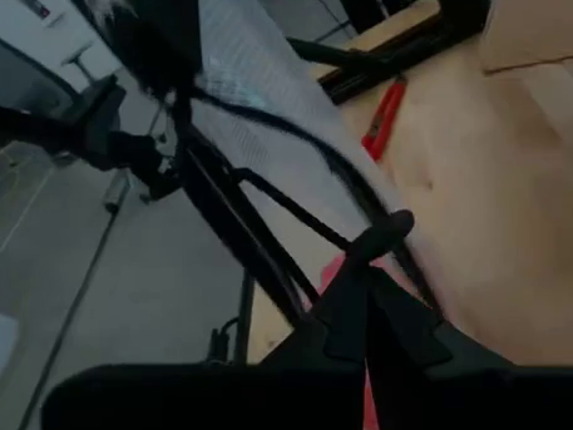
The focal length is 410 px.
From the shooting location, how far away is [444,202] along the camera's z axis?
0.42 metres

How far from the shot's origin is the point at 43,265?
2952mm

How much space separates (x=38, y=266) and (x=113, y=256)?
91.7 cm

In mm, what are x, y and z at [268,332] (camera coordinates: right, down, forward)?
(-19, 133, 464)

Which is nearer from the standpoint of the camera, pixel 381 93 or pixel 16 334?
pixel 381 93

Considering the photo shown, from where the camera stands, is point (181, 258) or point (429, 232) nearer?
point (429, 232)

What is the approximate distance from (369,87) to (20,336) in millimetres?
2667

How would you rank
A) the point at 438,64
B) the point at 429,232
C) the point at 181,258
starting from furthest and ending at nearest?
the point at 181,258
the point at 438,64
the point at 429,232

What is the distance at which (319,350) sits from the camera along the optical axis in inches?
2.45

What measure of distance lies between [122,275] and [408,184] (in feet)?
6.79

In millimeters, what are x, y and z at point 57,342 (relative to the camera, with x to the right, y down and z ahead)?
(-1180, 662, 2209)

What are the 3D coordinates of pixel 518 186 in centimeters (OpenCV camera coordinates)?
(23.0, -2.9, 38.2)

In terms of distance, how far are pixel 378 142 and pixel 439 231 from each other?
17.3cm

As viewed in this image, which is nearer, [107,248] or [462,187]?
[462,187]

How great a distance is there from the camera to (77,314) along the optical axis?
2.28 metres

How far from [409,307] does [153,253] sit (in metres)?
2.23

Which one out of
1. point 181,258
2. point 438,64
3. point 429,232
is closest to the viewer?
point 429,232

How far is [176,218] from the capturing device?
2264 millimetres

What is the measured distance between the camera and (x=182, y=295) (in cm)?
184.1

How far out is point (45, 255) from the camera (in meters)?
3.03

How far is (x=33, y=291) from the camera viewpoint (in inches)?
109.19

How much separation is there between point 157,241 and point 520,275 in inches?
82.57

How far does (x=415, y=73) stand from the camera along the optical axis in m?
0.59
